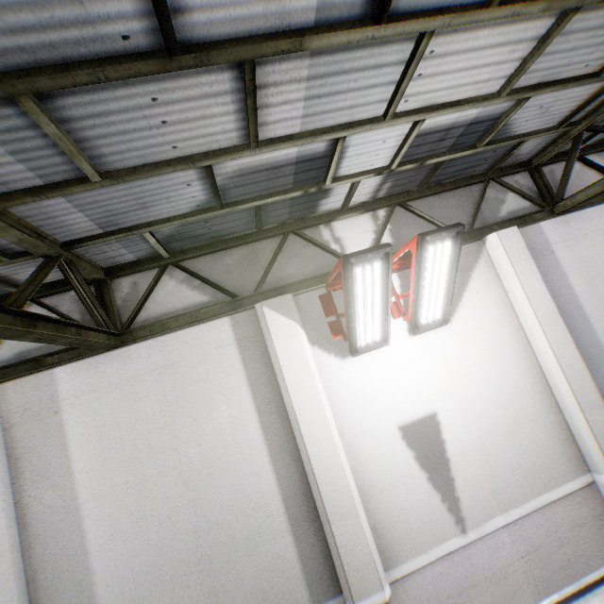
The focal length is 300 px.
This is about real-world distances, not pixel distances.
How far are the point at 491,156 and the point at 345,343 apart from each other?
3883 mm

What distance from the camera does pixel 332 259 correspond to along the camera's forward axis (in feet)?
15.9

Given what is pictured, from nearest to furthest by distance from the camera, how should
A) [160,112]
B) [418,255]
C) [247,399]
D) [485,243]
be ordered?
[160,112], [418,255], [247,399], [485,243]

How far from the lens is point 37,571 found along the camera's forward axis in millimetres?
3545

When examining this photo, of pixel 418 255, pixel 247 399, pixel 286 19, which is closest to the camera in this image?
pixel 286 19

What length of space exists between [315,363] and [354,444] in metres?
1.23

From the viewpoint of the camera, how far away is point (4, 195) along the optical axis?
8.32ft

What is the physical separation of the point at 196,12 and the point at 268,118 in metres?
0.98

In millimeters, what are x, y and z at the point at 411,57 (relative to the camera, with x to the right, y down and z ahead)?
(917, -2042, 2518)

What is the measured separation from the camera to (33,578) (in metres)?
3.53

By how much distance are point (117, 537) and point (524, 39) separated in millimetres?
6889

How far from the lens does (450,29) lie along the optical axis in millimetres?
2430

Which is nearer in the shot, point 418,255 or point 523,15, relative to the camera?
point 523,15

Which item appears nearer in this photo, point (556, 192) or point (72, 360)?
point (72, 360)

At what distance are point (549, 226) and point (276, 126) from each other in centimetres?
530

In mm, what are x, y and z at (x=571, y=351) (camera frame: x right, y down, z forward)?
(4140, 761, 4641)

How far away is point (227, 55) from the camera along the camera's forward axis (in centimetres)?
199

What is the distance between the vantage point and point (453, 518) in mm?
4168

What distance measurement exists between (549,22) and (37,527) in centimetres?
754

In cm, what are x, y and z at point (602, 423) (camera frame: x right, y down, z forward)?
(443, 179, 445)

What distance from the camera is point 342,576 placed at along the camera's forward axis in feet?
12.2

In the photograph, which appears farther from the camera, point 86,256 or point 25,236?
point 86,256

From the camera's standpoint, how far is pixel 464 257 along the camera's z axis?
5047 mm
